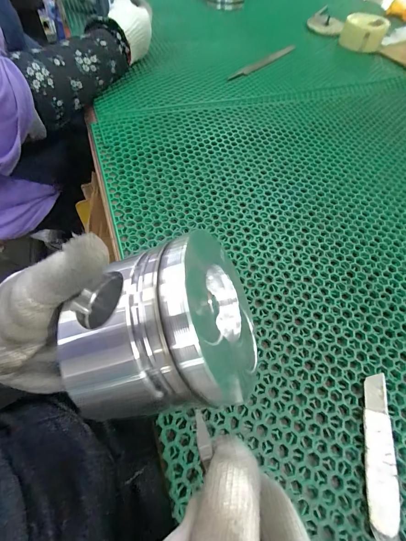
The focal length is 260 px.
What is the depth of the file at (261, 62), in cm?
55.2
